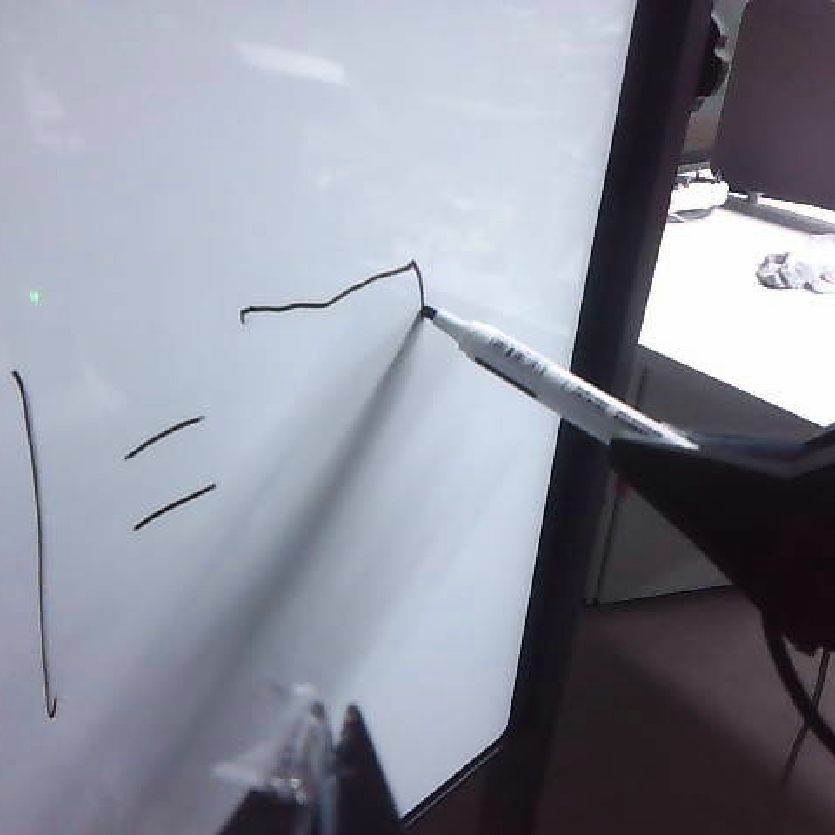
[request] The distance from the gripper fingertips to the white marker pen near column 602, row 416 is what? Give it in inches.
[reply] 7.9in from the fingertips.
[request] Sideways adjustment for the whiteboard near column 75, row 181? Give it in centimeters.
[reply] 7.6cm to the left to line up with the whiteboard near column 75, row 181.
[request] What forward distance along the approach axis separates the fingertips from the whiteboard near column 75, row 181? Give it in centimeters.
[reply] That'd be 14.1cm.
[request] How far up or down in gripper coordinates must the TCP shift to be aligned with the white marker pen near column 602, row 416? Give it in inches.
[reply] The up/down offset of the white marker pen near column 602, row 416 from the tool axis, in the gripper's own frame, is 2.1in down.
